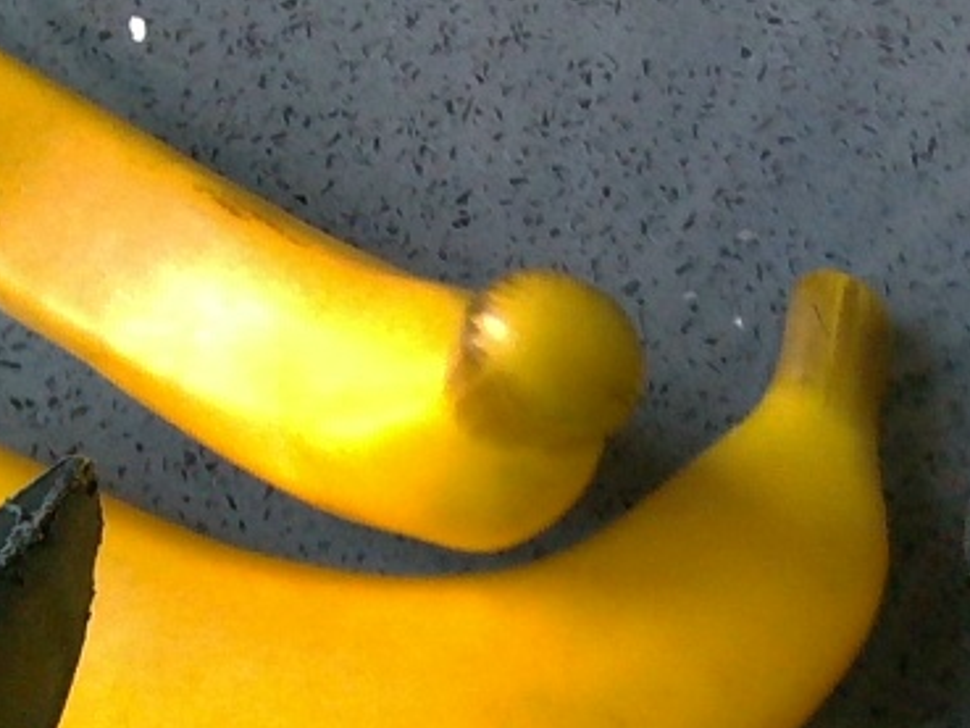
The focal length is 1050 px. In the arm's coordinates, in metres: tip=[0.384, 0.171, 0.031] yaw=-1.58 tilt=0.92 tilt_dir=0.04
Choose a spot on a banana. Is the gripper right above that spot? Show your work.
Banana: pixel (532, 708)
Spot straight below the gripper: (524, 538)
Gap right in the picture ≈ 0.001 m
Gap up in the picture ≈ -0.019 m
Picture right, in the arm's axes = (cos(yaw), sin(yaw)) = (cos(-1.58), sin(-1.58)) = (-0.009, -1.000)
Picture up, in the arm's axes = (-sin(yaw), cos(yaw)) = (1.000, -0.009)
Move = gap right × picture right + gap up × picture up = 0.001 × (-0.009, -1.000) + (-0.019) × (1.000, -0.009) = (-0.019, -0.001) m
Target = tip + move = (0.384, 0.171) + (-0.019, -0.001) = (0.365, 0.170) m
Distance to move = √((-0.019)² + (-0.001)²) = 0.019 m
Lined up (within 0.02 m)? 0.019 < 0.02, so yes
